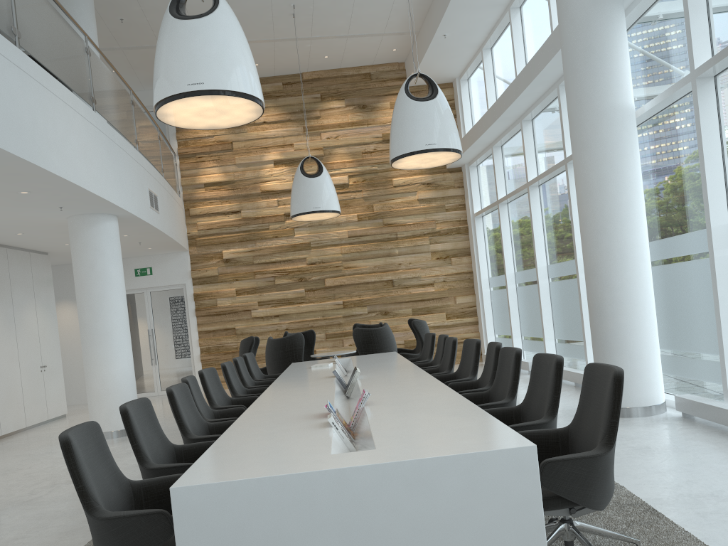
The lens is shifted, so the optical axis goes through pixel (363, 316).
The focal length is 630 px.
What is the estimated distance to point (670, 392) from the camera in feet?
23.1

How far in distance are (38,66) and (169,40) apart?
7.96 ft

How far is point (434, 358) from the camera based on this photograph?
8.03m

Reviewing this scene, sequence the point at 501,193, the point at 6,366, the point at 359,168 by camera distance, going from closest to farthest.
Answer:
the point at 6,366 → the point at 501,193 → the point at 359,168

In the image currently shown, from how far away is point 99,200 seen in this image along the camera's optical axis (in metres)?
7.87

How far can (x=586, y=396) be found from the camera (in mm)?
3241

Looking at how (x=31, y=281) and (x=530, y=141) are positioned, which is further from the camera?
(x=31, y=281)

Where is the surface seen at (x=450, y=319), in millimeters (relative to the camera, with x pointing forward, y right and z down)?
(13832, 1895, 63)

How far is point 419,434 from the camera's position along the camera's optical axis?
120 inches

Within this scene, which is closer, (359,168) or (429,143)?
(429,143)

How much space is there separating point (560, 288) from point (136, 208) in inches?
259

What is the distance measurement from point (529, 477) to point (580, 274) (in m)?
6.78

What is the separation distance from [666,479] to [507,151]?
8466 millimetres

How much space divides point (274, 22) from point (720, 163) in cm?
840

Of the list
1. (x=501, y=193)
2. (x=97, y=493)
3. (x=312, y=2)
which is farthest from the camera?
(x=501, y=193)

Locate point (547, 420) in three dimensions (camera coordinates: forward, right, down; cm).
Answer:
(363, 106, 60)

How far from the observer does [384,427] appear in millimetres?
3328

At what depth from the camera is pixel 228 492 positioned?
8.33ft

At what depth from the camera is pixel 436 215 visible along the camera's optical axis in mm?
13811

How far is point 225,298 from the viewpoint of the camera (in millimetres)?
13804

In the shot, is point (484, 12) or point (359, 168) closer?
point (484, 12)

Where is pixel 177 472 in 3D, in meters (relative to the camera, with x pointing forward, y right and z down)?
(3.51, -1.04, 0.87)

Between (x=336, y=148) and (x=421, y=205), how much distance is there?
2241 millimetres
